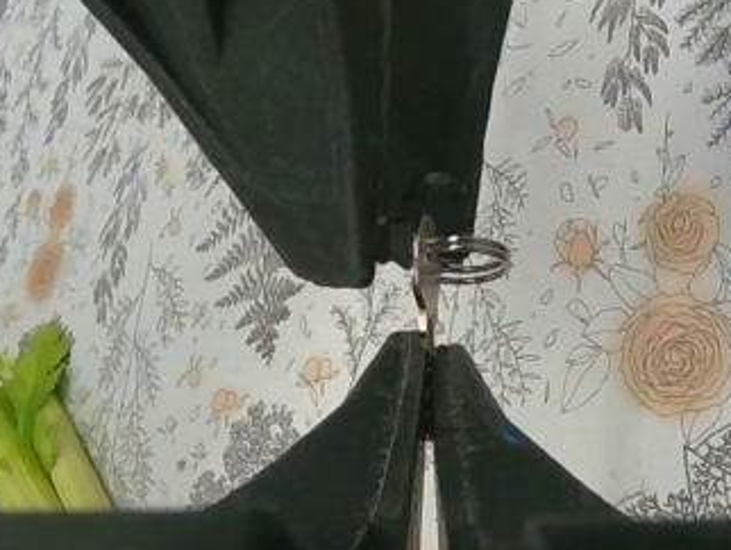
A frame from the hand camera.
Query: i need the depth for the spot at pixel column 146, row 251
Use cm.
Result: 49.7 centimeters.
Query: What is the depth value of the spot at pixel column 135, row 417 in cm?
Result: 46.7 centimeters.
Query: Can you tell how far the spot at pixel column 518, row 369 is from the camera in cm?
Result: 32.1 centimeters.
Query: Give me the range from the camera to the spot at pixel column 387, row 314. Use cm.
Result: 37.0 centimeters.
Query: Which of these is closer to the viewer: the spot at pixel column 323, row 230 or the spot at pixel column 107, row 135?
Result: The spot at pixel column 323, row 230.
